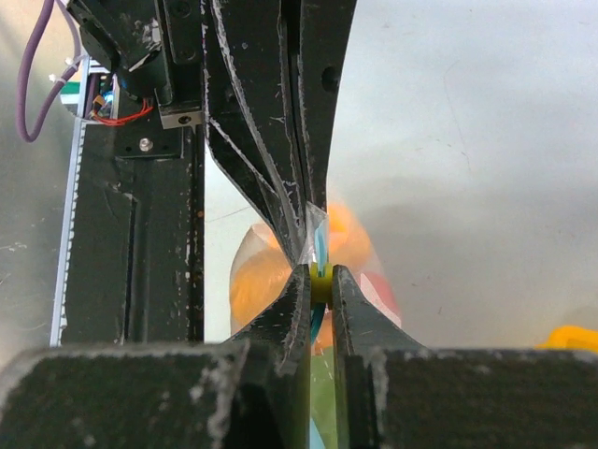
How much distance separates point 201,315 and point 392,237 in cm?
21.8

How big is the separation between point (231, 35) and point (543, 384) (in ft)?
0.415

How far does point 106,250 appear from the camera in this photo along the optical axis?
16.58 inches

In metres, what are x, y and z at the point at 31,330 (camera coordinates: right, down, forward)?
(-0.254, 0.101, 0.395)

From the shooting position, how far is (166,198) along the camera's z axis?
1.457 ft

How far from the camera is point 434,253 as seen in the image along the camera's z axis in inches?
17.09

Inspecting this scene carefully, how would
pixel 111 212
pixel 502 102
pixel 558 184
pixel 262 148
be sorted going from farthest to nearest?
pixel 502 102
pixel 558 184
pixel 111 212
pixel 262 148

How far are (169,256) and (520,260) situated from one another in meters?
0.383

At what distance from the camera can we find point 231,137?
0.177 metres

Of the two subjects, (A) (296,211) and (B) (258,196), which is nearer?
(A) (296,211)

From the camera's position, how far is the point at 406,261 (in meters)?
0.431

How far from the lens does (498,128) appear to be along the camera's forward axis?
1.606 ft

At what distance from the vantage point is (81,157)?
0.454m

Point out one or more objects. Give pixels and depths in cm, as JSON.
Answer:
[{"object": "teal zipper", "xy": [319, 248], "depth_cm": 15.5}, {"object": "small yellow slider", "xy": [321, 279], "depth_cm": 12.8}]

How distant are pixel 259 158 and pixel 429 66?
1.411 ft

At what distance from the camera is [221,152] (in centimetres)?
18.8

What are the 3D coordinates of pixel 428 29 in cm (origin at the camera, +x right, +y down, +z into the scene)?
(17.7, -26.6, 53.7)

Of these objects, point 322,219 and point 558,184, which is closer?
point 322,219
